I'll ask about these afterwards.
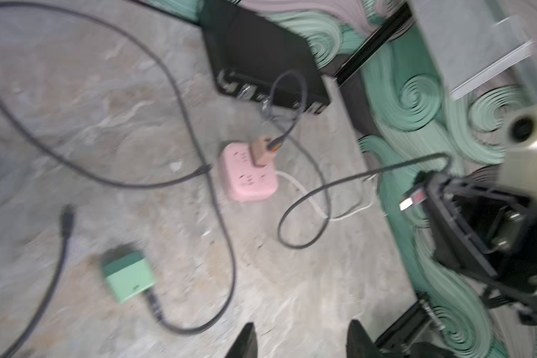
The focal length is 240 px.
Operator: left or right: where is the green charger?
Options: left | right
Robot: left
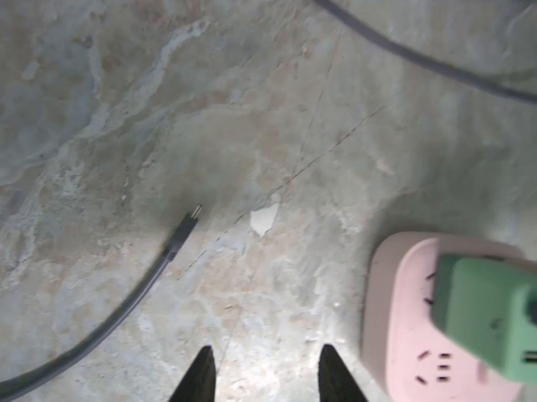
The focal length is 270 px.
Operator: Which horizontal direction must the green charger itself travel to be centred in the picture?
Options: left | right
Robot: left
